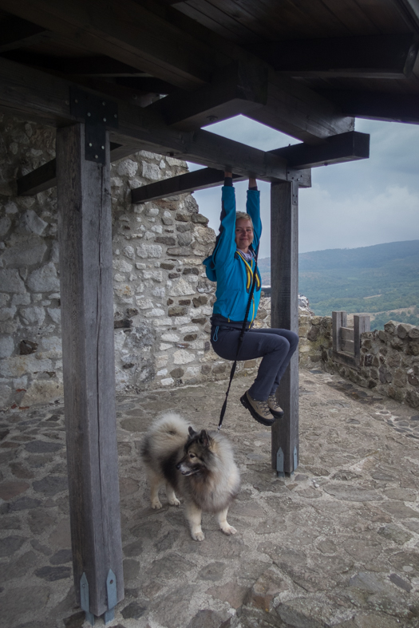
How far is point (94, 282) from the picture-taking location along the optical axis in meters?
2.18

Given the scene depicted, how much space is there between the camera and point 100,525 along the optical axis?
2219mm

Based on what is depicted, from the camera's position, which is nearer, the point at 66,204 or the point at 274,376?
the point at 66,204

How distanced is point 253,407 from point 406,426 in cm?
283

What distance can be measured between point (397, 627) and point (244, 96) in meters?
2.74

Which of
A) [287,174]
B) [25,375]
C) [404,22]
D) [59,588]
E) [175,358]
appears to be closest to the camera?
[404,22]

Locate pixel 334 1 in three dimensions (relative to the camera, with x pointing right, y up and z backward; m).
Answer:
(0.58, 1.45, -2.00)

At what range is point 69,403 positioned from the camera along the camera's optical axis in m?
2.26

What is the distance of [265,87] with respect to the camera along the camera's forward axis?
91.6 inches

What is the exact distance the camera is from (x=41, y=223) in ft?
17.1

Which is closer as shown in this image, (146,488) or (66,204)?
(66,204)

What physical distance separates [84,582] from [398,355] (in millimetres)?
4914

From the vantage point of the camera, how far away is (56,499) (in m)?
3.36

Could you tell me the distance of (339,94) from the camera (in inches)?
126

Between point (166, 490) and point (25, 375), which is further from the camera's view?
point (25, 375)

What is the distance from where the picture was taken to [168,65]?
214 centimetres

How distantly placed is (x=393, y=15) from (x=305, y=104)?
96 cm

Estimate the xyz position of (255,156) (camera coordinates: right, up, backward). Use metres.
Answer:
(0.35, 1.19, -3.26)

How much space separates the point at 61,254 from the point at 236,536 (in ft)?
7.01

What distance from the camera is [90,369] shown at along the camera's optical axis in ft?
7.13

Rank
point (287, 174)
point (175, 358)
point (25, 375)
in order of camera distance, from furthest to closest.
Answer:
1. point (175, 358)
2. point (25, 375)
3. point (287, 174)

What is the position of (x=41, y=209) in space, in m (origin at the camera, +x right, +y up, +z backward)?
(-2.03, 1.26, -5.23)

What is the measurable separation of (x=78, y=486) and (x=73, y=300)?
96cm
